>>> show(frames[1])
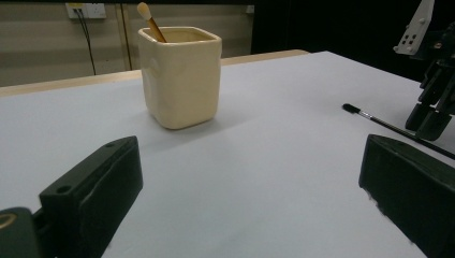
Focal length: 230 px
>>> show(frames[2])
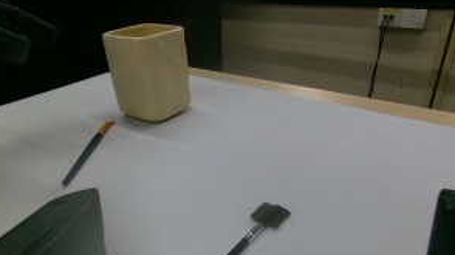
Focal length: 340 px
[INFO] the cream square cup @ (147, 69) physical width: 0.101 metres
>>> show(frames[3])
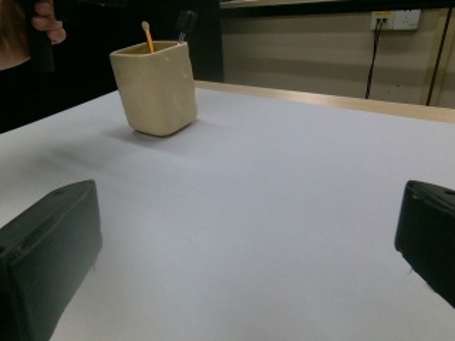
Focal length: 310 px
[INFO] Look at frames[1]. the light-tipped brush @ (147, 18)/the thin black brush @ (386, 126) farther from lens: the thin black brush
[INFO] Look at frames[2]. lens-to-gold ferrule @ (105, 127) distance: 0.436 metres
